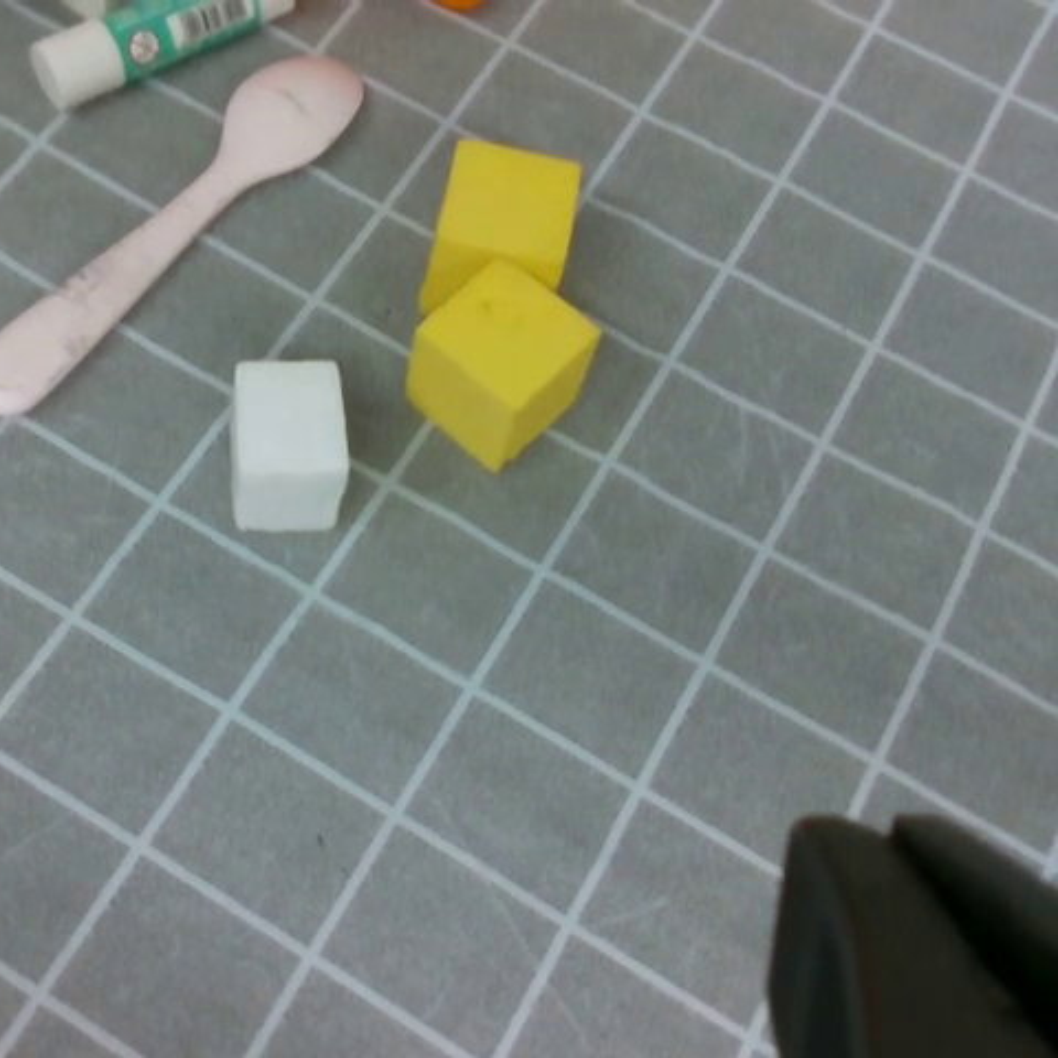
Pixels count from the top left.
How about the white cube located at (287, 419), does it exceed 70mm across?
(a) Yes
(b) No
(b) No
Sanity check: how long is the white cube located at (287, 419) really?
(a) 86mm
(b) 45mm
(b) 45mm
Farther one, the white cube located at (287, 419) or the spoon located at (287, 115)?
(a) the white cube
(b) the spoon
(b) the spoon
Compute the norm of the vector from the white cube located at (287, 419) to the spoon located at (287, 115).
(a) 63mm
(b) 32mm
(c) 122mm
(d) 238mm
(c) 122mm
